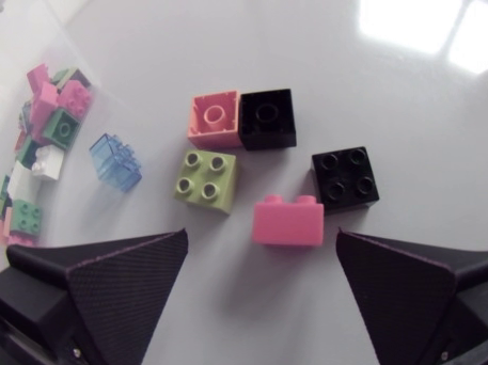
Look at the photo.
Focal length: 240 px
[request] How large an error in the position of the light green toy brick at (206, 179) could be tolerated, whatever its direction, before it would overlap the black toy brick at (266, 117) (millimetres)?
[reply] 9
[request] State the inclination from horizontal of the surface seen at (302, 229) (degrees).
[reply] 1
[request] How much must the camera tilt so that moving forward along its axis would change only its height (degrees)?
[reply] 22
